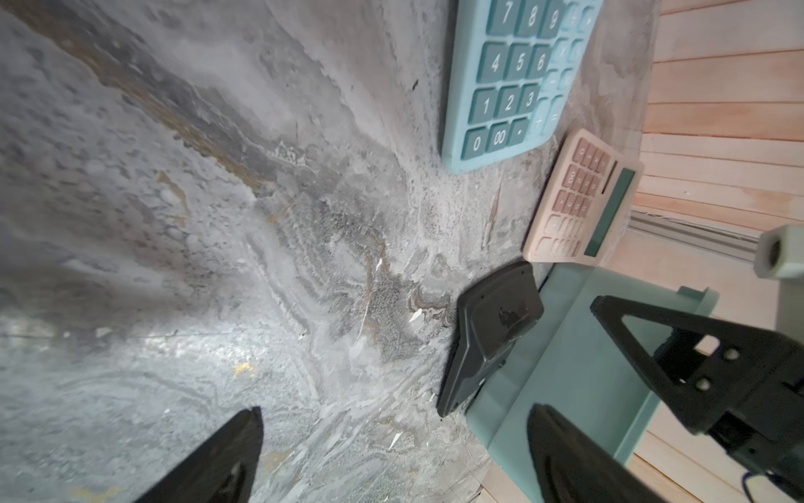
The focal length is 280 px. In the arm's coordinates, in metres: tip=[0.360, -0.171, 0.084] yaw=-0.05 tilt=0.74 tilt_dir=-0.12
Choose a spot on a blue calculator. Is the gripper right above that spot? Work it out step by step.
Blue calculator: at (520, 40)
Going straight down, the gripper lands at: (305, 316)
Error right in the picture: about 0.118 m
Error up in the picture: about 0.109 m
Picture right, in the arm's axes = (cos(yaw), sin(yaw)) = (cos(-0.05), sin(-0.05)) = (0.999, -0.050)
Picture up, in the arm's axes = (-sin(yaw), cos(yaw)) = (0.050, 0.999)
Move = error right * picture right + error up * picture up = 0.118 * (0.999, -0.050) + 0.109 * (0.050, 0.999) = (0.123, 0.103) m
Target = tip + move = (0.360, -0.171) + (0.123, 0.103) = (0.483, -0.068) m
Length of the move = sqrt(0.123^2 + 0.103^2) = 0.160 m
Lined up (within 0.02 m)? 0.160 >= 0.02, so no
